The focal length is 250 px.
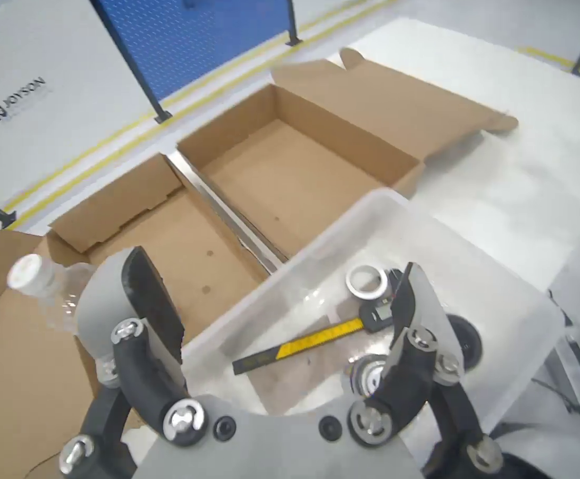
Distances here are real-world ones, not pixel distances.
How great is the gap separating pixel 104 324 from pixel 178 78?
253.5 centimetres

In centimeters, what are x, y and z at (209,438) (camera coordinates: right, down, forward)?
(-1.9, 4.6, 5.4)

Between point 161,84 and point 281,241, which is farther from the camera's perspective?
point 161,84

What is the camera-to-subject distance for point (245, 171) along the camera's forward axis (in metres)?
0.449

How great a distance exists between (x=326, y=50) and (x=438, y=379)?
105.53 inches

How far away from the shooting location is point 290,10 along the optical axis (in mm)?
2221

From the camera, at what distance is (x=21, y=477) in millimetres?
221

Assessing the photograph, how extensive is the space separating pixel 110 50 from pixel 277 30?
1433mm

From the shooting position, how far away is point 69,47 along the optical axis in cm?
147.9

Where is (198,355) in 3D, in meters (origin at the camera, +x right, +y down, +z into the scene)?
(-0.082, 0.104, 0.217)

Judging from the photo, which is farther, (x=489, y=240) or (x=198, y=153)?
(x=198, y=153)

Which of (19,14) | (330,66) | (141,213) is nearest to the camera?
(141,213)

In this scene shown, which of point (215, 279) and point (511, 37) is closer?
point (215, 279)

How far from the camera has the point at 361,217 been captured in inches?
10.67

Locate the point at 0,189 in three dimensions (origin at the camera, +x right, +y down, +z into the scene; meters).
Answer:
(-2.169, -0.387, 1.649)

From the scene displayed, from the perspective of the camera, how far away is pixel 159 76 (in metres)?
1.939

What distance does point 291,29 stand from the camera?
7.650 ft

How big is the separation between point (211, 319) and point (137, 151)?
2.068 meters

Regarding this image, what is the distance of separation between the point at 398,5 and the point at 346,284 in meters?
3.356

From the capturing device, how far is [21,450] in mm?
234

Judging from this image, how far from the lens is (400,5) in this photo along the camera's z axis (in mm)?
2448

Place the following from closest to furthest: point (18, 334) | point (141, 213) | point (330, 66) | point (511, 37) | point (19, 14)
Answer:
point (18, 334)
point (141, 213)
point (330, 66)
point (19, 14)
point (511, 37)

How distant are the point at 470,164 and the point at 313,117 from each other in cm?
25.9
